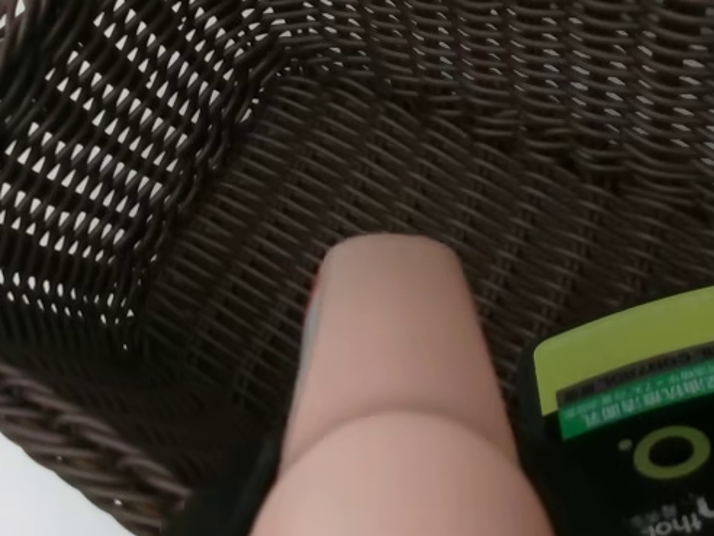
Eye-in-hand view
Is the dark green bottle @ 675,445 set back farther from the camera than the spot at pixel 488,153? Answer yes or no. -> no
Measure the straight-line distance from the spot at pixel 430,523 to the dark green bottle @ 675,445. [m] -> 0.121 meters
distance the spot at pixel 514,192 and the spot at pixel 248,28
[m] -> 0.112 meters
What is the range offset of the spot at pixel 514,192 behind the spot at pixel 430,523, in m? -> 0.209 meters
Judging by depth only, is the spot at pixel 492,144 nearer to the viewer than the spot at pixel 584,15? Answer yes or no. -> no
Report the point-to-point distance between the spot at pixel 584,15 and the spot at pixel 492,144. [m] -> 0.063 meters
